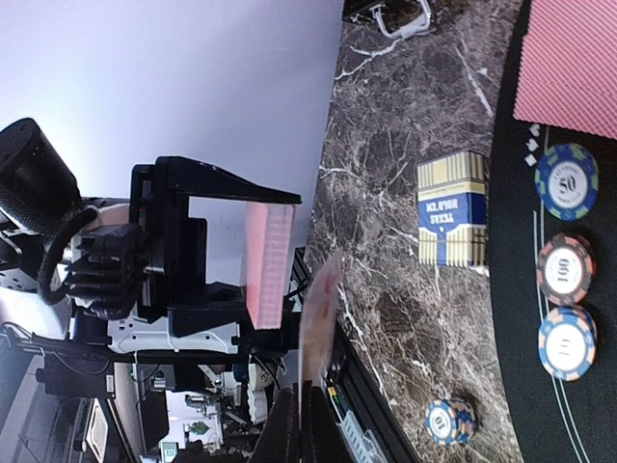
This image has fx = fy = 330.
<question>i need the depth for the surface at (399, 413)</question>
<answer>31.5 cm.</answer>
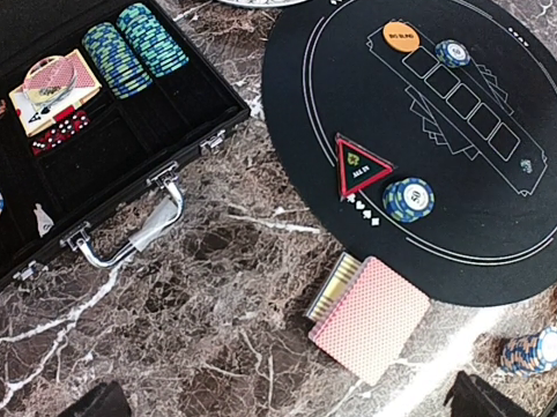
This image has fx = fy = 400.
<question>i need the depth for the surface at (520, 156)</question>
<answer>42.1 cm.</answer>
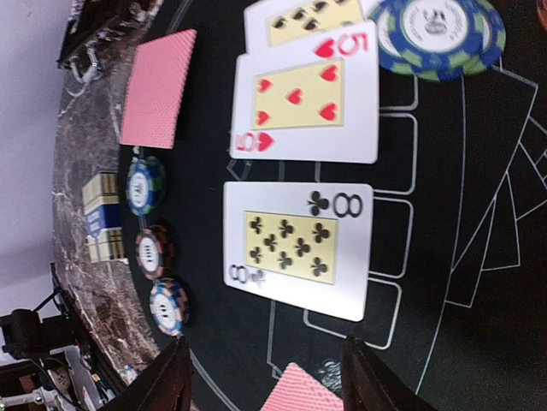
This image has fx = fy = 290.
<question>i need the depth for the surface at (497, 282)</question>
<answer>8.6 cm.</answer>
